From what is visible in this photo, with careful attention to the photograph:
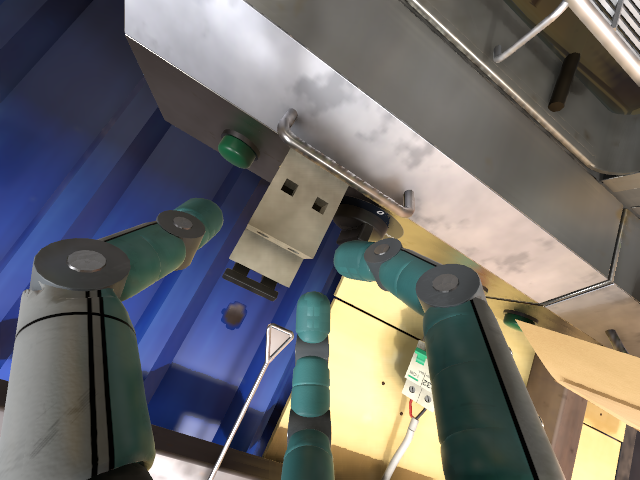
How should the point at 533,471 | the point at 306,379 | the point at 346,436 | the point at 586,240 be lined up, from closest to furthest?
1. the point at 533,471
2. the point at 306,379
3. the point at 586,240
4. the point at 346,436

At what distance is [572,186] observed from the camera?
0.510 ft

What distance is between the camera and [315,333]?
13.0 cm

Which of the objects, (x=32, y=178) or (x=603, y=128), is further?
(x=32, y=178)

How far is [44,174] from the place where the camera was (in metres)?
0.260

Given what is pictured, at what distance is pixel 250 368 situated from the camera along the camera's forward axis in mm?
306

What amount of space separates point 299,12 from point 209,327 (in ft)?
0.961

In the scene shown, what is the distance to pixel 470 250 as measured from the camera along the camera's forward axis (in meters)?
0.164

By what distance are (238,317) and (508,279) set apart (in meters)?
0.350

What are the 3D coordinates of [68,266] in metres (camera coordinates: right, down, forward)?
(-0.057, 0.006, 0.060)

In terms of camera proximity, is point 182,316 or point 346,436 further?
point 346,436

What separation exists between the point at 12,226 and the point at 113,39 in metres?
0.219

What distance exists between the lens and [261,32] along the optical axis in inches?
4.14

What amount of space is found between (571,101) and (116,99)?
0.394m

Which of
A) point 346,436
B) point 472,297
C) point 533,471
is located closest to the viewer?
point 533,471

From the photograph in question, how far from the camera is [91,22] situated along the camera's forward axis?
28.2cm

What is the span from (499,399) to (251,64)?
139mm

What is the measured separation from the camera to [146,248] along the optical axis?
77mm

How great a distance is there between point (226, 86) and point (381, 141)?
0.077 metres

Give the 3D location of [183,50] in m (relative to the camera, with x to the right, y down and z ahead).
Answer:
(-0.059, -0.083, 0.115)

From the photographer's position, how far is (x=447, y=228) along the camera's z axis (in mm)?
155

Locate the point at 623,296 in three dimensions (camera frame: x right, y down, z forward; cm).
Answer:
(19.1, 3.5, 16.6)

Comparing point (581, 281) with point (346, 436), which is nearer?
point (581, 281)
